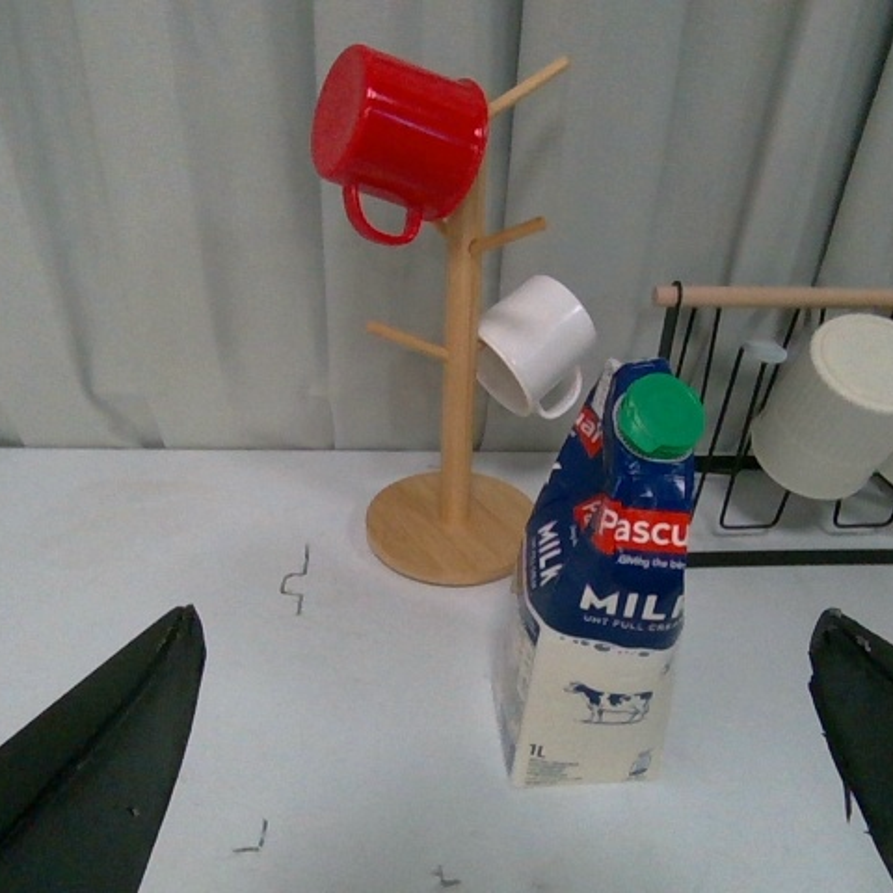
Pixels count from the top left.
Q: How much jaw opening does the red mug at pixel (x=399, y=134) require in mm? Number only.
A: 87
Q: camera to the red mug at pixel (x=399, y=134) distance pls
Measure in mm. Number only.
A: 356
